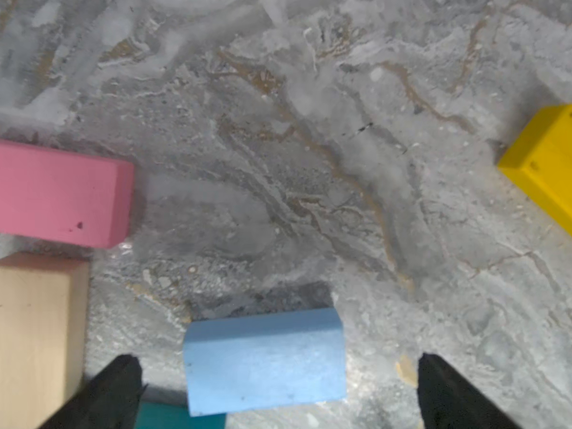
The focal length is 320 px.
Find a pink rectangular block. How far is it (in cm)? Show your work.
Pixel: (11, 188)
Edge pixels: (23, 235), (37, 146)
Size in pixels = √((37 - 23)² + (235 - 146)²) = 90 px
Actual size ≈ 3.0 cm
Distance from the camera = focal length × actual size / size in pixels = 320 × 3.0 / 90 = 10.7 cm
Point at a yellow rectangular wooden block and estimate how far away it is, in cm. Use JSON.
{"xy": [563, 162], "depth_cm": 11.8}
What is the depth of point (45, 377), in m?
0.119
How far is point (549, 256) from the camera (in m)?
0.136
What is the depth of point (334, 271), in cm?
13.3
